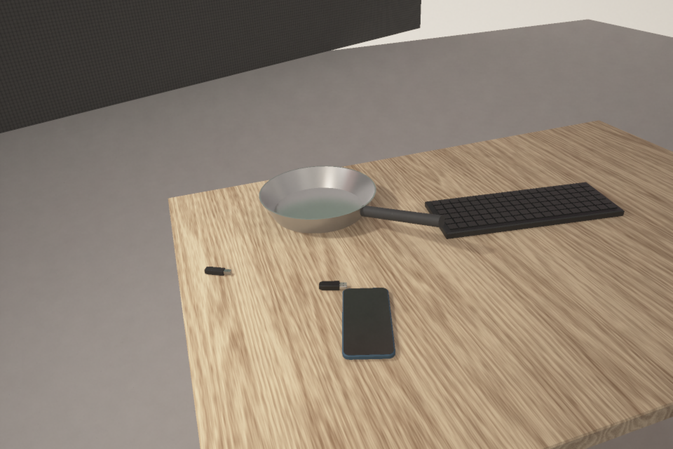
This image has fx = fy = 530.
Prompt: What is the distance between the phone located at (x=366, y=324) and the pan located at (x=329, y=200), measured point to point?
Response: Roughly 404 mm

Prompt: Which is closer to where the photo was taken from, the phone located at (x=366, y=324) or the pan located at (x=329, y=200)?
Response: The phone

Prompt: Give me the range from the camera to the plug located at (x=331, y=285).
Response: Roughly 865 mm

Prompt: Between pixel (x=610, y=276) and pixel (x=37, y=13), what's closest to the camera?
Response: Pixel (x=610, y=276)

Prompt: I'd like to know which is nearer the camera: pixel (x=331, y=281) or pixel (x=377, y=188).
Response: Pixel (x=331, y=281)

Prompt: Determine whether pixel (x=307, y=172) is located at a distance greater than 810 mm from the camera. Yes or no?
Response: Yes

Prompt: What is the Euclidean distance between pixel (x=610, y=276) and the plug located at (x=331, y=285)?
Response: Roughly 456 mm

